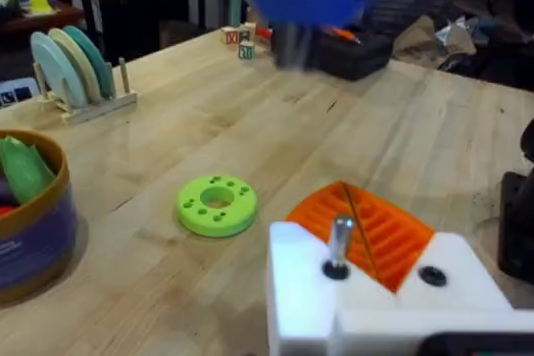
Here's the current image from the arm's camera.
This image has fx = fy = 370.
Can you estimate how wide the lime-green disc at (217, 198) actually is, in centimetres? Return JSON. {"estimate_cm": 8.5}
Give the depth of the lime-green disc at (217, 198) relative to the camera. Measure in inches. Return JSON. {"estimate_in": 16.7}
